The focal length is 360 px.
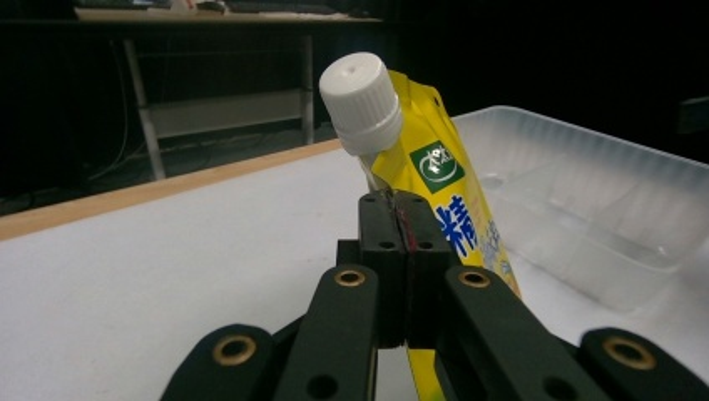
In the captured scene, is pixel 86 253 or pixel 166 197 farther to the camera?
pixel 166 197

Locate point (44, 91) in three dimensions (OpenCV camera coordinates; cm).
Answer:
(-106.9, -37.9, 123.9)

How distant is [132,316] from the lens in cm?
25.7

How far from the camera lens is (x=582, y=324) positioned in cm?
27.6

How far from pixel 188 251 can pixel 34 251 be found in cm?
12.5

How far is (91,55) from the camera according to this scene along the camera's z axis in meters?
1.47

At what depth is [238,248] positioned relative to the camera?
0.33 m

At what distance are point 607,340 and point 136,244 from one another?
35.5 cm

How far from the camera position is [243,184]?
42.3 cm

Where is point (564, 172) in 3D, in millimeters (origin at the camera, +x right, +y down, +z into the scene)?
(238, -32, 410)

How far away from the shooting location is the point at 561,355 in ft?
0.17

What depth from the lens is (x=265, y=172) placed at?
1.486 ft

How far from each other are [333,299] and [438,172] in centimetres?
9.6

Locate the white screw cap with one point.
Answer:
[363,101]

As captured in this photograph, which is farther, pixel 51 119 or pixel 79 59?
pixel 79 59

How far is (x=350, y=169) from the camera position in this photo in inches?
18.63

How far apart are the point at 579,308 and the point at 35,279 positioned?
429 mm

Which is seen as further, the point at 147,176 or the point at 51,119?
the point at 147,176
